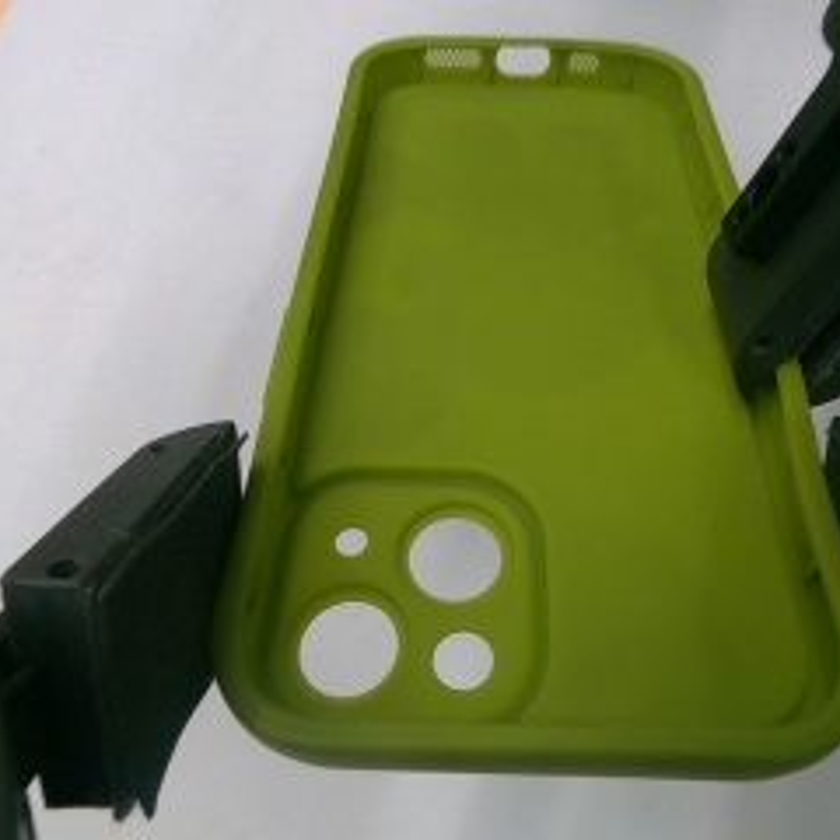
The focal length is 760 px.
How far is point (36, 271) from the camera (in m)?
0.296
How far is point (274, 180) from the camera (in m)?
0.283
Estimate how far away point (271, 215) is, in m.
0.279
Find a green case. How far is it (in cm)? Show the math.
Position in the image: (509, 425)
Edges: (267, 398), (806, 414)
Size in pixels = sqrt((806 - 267)**2 + (414 - 398)**2) = 539 px
True size ~ 6.7 cm
Depth = focal length * true size / size in pixels = 760 * 6.7 / 539 = 9.4 cm
